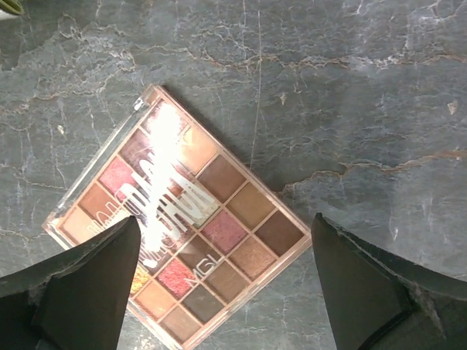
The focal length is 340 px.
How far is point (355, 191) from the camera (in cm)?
15.7
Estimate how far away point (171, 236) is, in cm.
17.3
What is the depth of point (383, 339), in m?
0.081
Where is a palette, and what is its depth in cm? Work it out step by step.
Position in the image: (224, 236)
Edges: (98, 153), (250, 298)
Span in the image = sqrt((250 - 98)^2 + (298 - 153)^2) = 210 px
True span: about 10.6 cm
Depth = focal length * true span / span in the image = 340 * 10.6 / 210 = 17.2 cm
